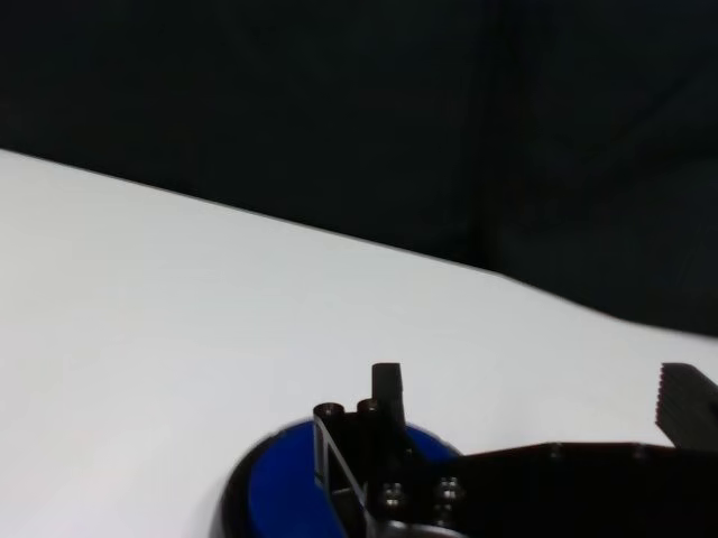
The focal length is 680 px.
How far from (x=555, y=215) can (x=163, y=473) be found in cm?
25.0

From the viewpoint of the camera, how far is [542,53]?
355mm

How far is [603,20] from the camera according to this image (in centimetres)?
33.0

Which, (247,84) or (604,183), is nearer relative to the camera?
(604,183)

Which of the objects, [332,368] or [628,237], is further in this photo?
[628,237]

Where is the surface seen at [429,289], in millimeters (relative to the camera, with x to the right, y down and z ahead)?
(34, 7, 389)

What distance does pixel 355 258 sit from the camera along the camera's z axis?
420 mm

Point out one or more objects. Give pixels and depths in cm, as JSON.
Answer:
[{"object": "blue dome", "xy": [282, 488], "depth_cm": 18.8}]

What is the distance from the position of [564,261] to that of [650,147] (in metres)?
0.078

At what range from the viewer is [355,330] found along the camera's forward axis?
341 mm

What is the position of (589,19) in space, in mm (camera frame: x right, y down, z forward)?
(107, -126, 333)

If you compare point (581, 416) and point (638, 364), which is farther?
point (638, 364)

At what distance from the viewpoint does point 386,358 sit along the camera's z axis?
1.048ft

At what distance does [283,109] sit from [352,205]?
7.4cm

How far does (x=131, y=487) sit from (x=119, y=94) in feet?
1.015

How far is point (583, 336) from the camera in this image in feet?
1.166

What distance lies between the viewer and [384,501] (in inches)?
4.18

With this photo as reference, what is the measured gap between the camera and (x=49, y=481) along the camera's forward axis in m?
0.232
